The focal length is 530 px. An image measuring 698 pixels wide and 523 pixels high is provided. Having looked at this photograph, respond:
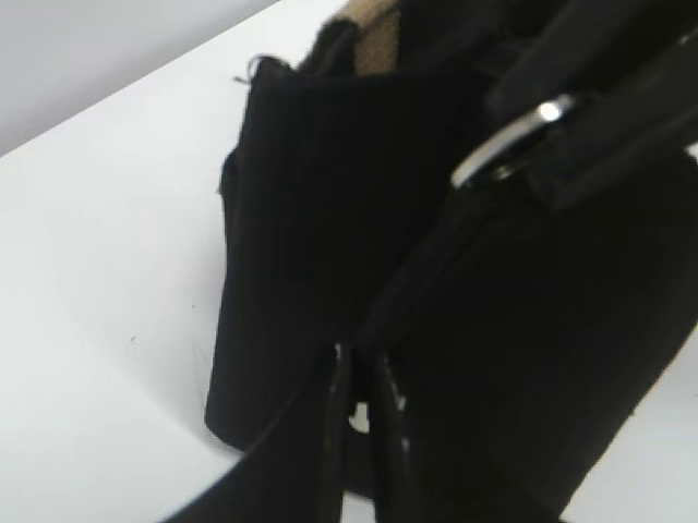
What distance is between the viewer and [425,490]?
0.221ft

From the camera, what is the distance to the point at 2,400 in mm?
265

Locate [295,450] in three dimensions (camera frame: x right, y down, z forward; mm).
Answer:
(-8, 29, 77)

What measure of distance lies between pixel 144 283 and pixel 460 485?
280 mm

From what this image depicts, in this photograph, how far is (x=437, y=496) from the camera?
0.066 meters

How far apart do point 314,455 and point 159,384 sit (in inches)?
8.80

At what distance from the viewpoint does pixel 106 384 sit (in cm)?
27.4

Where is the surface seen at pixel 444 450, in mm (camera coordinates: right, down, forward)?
(13, 30, 78)

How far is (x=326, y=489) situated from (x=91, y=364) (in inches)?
9.86

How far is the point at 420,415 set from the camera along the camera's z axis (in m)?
0.088

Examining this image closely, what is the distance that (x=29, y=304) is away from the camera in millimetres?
298

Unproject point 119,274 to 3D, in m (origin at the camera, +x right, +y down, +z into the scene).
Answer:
(-0.137, 0.016, 0.316)

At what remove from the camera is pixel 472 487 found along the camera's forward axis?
0.224 feet

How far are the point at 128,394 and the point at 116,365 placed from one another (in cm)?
1.9

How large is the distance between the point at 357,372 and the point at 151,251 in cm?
25.7

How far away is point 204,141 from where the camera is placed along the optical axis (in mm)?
388

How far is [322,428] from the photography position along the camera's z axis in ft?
0.272
